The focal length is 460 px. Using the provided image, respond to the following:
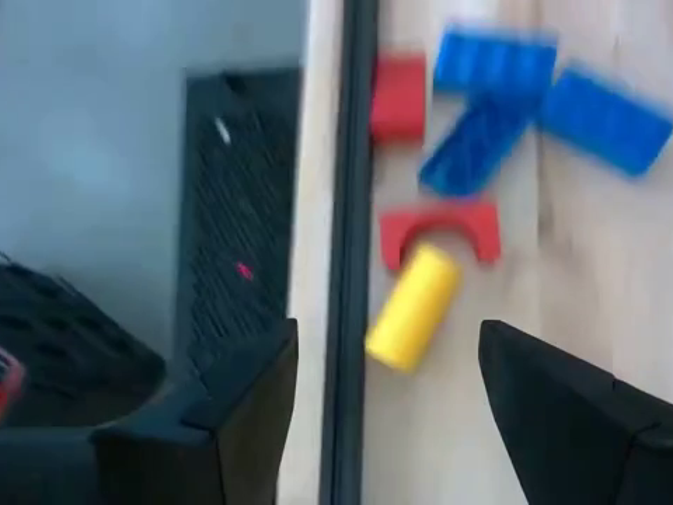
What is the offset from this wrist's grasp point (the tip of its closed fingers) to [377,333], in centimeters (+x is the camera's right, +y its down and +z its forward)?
(0.8, 2.1, 12.3)

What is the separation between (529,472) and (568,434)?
0.018 m

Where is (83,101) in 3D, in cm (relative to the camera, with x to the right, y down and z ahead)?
(-74.6, -44.4, 135.0)

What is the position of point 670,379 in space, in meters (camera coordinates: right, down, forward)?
(0.172, 0.065, 0.226)

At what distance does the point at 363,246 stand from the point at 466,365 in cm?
8.6

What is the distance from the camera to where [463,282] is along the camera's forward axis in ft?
0.833

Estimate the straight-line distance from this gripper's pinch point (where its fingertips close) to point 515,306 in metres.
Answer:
0.162

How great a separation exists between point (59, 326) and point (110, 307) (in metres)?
0.210

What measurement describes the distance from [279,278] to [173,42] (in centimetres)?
108.3

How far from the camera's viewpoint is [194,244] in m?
0.583

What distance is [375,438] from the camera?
0.815 feet

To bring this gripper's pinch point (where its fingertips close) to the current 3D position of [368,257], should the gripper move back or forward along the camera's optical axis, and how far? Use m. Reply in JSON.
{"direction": "forward", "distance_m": 0.147}

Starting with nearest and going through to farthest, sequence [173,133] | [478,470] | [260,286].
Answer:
[478,470], [260,286], [173,133]

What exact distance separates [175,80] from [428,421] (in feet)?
4.312

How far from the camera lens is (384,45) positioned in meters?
0.287

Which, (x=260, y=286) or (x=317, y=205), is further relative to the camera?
(x=260, y=286)

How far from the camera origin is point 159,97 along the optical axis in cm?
130.8

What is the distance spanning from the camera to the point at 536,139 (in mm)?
259

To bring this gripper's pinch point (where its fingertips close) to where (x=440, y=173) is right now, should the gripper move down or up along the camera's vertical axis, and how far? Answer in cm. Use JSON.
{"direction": "up", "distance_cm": 6.3}

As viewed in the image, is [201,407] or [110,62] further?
[110,62]

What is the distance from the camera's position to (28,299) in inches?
41.59

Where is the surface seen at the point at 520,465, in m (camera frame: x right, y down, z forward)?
(0.035, 0.040, 0.083)

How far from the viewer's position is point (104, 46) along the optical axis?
136.5 centimetres

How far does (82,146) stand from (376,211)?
133.6 cm

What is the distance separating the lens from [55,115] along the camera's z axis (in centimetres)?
136.0

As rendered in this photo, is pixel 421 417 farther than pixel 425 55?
No

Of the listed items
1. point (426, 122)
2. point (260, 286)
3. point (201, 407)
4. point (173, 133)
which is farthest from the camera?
point (173, 133)
